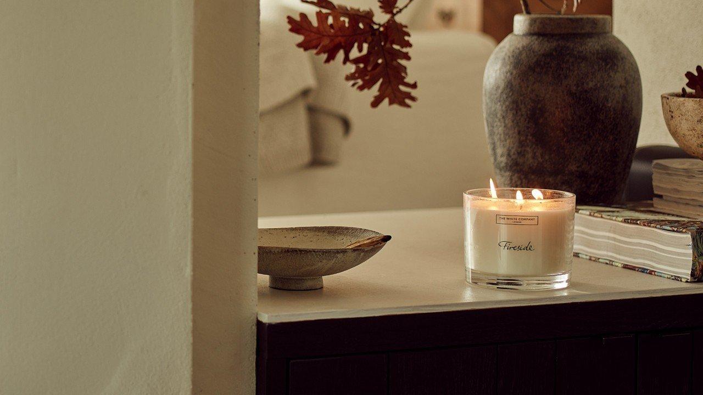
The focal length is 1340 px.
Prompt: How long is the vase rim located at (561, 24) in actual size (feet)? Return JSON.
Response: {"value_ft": 0.5}

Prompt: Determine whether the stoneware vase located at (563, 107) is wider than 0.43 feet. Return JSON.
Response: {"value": true}

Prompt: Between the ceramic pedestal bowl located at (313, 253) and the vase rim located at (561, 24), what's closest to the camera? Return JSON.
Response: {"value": "ceramic pedestal bowl"}

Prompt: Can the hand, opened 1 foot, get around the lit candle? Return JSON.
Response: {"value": true}

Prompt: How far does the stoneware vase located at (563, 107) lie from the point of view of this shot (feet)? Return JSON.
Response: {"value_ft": 6.8}

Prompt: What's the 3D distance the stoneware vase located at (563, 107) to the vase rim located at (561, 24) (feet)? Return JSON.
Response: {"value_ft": 0.4}

